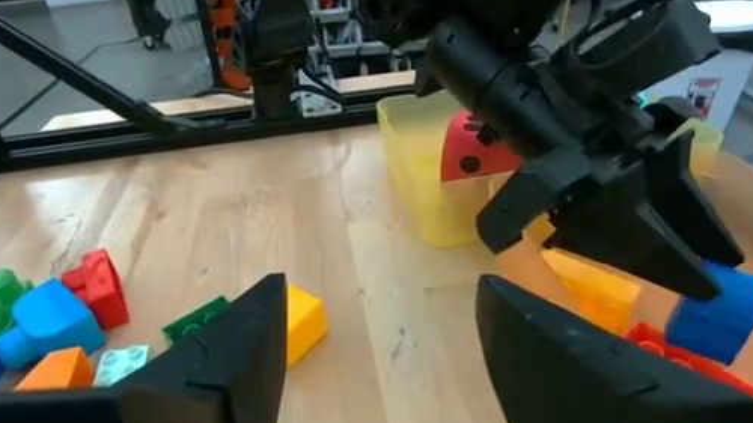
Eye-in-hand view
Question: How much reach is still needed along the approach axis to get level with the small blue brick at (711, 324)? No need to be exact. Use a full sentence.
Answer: Moving straight along its axis, the tool tip reaches the level of the small blue brick at (711, 324) after 0.12 metres.

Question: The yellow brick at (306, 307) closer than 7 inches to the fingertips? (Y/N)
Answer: N

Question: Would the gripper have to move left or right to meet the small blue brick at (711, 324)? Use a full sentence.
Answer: To reach the small blue brick at (711, 324), the hand has to go right.

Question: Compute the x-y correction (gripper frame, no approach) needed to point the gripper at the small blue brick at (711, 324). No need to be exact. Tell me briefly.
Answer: Move the gripper 0.18 metres right and 0.09 metres down.

